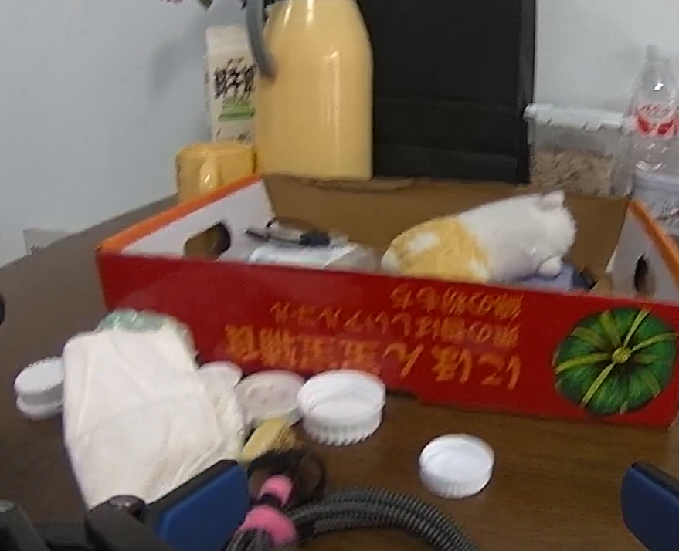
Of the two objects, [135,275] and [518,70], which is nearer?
[135,275]

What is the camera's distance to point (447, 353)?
0.267 m

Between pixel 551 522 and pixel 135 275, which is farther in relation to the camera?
pixel 135 275

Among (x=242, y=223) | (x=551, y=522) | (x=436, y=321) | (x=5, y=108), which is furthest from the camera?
(x=5, y=108)

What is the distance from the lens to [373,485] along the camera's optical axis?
9.06 inches

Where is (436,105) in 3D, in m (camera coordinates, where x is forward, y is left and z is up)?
(0.693, -0.115, 0.215)

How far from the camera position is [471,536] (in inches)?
7.79

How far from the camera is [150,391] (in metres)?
0.238

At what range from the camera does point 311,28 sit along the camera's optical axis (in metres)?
0.596

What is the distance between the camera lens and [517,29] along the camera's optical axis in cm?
61.0

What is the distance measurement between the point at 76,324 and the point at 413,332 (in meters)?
0.271

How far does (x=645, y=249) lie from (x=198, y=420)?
301 millimetres

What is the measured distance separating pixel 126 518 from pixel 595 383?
228 millimetres

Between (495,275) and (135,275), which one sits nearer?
(135,275)

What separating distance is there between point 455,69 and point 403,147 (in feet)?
0.397

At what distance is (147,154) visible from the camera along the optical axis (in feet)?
3.559

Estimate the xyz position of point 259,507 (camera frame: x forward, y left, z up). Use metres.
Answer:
(0.194, 0.031, -0.082)

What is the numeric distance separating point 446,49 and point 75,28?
870 mm

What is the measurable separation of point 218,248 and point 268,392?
0.589 feet

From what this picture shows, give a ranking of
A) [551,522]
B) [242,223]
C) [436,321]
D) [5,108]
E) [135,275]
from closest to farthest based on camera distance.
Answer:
[551,522]
[436,321]
[135,275]
[242,223]
[5,108]

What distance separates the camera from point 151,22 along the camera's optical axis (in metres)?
0.988

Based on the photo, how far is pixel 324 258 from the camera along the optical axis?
371mm

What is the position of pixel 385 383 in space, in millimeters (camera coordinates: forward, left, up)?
(286, -23, -54)
